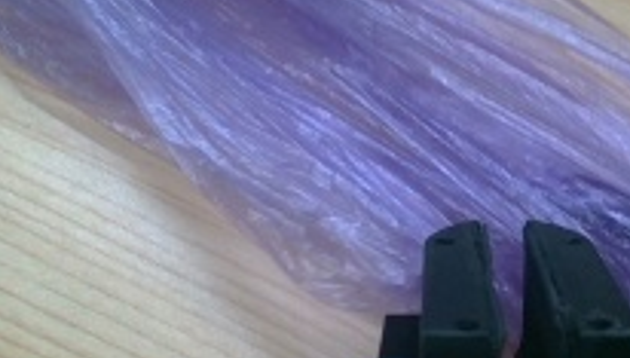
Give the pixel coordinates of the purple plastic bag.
(x=383, y=90)
